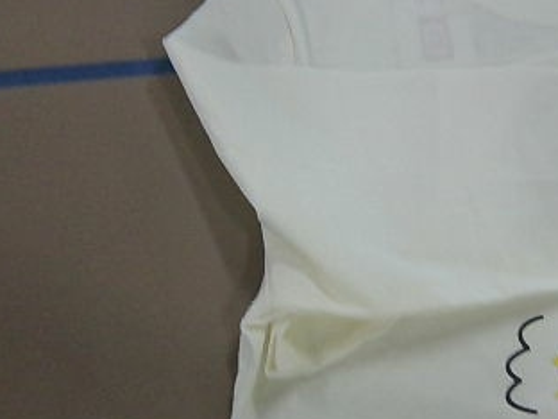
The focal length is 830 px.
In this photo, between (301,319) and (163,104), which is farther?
(163,104)

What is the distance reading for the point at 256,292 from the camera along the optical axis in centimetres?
45.6

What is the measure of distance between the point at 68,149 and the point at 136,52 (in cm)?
6.9

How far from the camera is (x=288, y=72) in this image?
48.3 centimetres

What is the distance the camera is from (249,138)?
18.29 inches

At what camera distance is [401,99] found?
48.1 centimetres

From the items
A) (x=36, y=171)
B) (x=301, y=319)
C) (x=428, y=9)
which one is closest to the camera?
(x=301, y=319)

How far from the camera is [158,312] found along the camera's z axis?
453mm

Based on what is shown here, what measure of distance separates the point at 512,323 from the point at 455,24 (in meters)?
0.188

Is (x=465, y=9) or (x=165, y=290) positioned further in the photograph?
(x=465, y=9)

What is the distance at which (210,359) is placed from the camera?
44.7cm

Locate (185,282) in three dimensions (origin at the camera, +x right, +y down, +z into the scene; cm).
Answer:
(-4.9, 3.8, 45.8)

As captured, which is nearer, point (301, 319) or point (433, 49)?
point (301, 319)

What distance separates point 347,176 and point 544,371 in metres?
0.149

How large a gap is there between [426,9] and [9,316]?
0.293m

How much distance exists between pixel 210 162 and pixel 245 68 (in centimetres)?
5.7

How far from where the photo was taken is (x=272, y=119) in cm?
47.3

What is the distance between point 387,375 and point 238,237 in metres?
0.110

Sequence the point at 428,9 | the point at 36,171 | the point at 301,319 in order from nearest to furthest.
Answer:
the point at 301,319, the point at 36,171, the point at 428,9

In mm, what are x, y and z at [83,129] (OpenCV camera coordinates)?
(-108, -45, 479)

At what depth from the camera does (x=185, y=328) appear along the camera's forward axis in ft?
1.480

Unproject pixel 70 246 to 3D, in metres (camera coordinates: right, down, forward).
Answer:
(-0.109, 0.019, 0.461)

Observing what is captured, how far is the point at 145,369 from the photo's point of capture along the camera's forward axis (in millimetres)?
445
